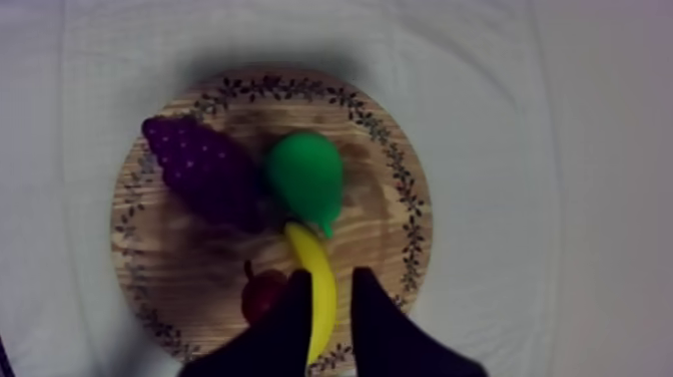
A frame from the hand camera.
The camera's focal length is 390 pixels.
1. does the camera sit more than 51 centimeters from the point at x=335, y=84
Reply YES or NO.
NO
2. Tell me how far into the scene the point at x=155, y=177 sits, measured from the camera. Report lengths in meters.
0.323 meters
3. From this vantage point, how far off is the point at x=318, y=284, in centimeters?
34.0 centimeters
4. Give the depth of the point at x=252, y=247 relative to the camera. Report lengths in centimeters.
35.6 centimeters
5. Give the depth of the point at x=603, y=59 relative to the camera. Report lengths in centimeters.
38.0 centimeters
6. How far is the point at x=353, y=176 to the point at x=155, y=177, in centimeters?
18.8 centimeters
